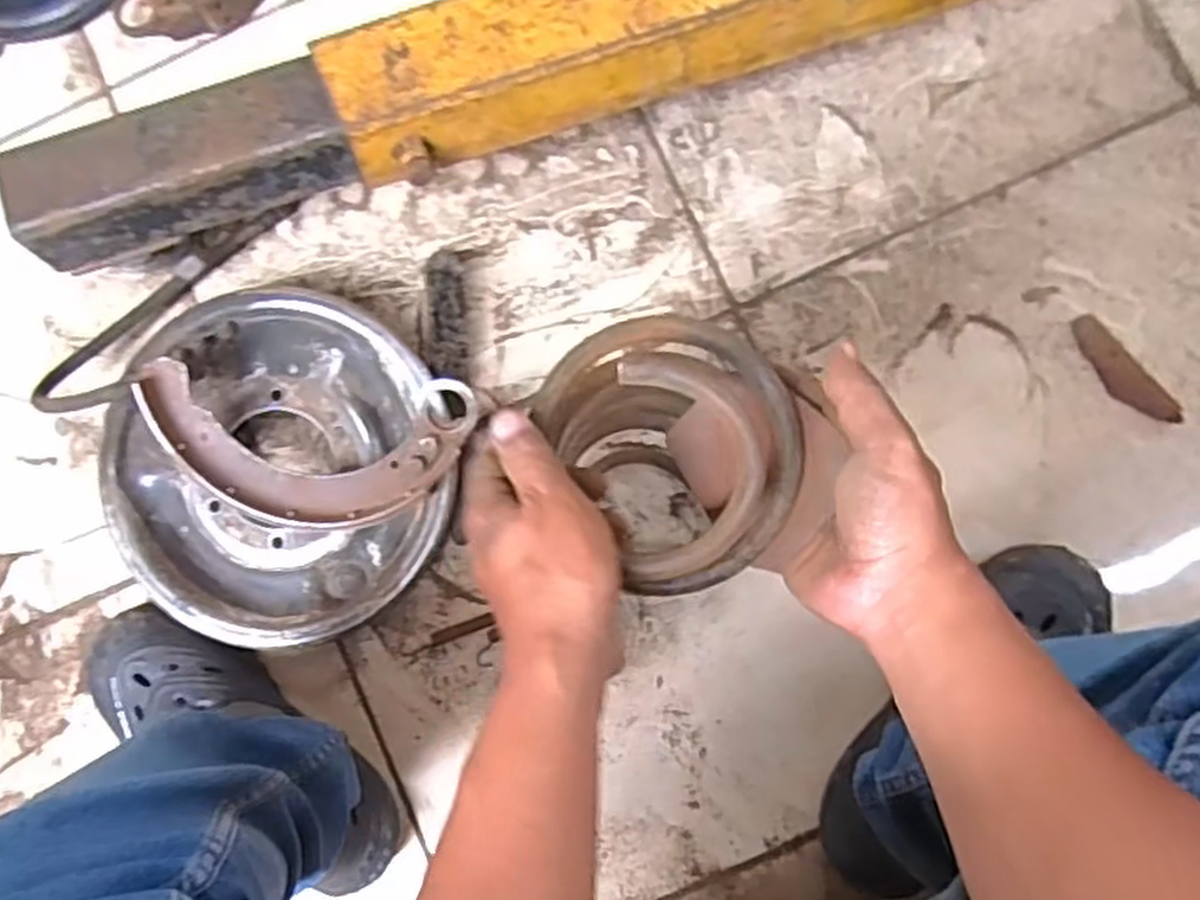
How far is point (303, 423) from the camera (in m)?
0.661
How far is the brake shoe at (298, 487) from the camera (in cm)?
64.0
